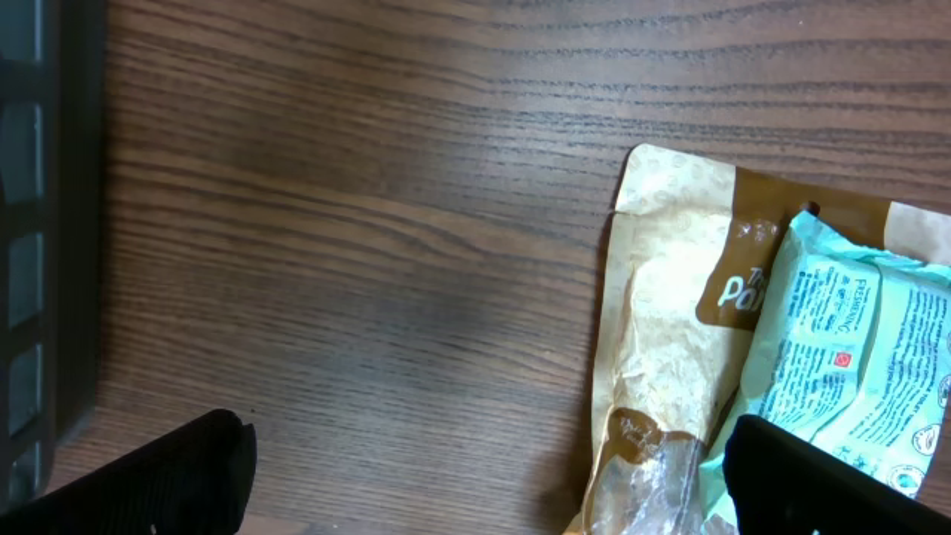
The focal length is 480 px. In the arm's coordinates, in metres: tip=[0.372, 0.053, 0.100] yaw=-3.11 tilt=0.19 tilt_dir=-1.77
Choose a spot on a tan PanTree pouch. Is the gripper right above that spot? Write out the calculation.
Tan PanTree pouch: pixel (705, 213)
Where the gripper would land: (462, 281)
Gap right in the image: about 0.094 m
Gap up in the image: about 0.030 m
Image right, in the arm's axes = (cos(yaw), sin(yaw)) = (cos(-3.11), sin(-3.11)) = (-1.000, -0.032)
Image up, in the arm's axes = (-sin(yaw), cos(yaw)) = (0.032, -1.000)
Move = gap right * image right + gap up * image up = 0.094 * (-1.000, -0.032) + 0.030 * (0.032, -1.000) = (-0.093, -0.033) m
Target = tip + move = (0.372, 0.053) + (-0.093, -0.033) = (0.279, 0.020) m
Distance to move = sqrt((-0.093)^2 + (-0.033)^2) = 0.099 m
Lined up (within 0.02 m)? 0.099 >= 0.02, so no
